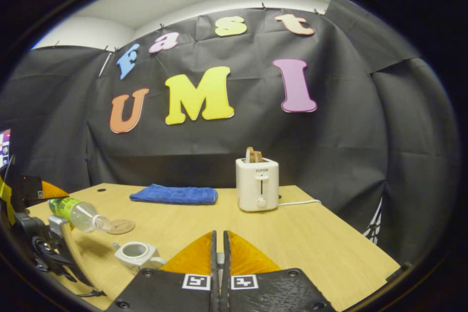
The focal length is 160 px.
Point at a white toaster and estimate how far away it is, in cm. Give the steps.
Pixel: (257, 174)
Edges: (236, 183), (278, 183)
Apparent size = 278 − 236 = 42 px
Actual size ≈ 12.5 cm
Depth = focal length × actual size / apparent size = 160 × 12.5 / 42 = 47.6 cm
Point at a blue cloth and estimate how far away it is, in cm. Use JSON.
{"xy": [158, 194], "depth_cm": 59.1}
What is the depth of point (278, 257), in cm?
22.7
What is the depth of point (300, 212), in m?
0.41
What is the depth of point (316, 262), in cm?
18.7
